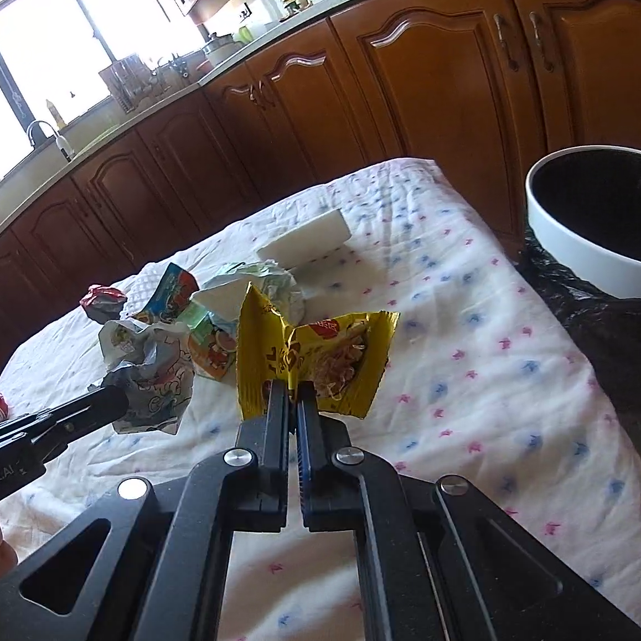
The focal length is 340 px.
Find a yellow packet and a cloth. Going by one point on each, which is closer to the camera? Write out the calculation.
Yellow packet: at (342, 352), depth ≈ 12.7 cm
Cloth: at (487, 394), depth ≈ 15.8 cm
Compare the depths: 12.7 < 15.8
Closer: yellow packet
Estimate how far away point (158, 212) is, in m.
1.526
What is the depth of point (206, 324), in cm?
24.3
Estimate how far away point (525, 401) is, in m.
0.142
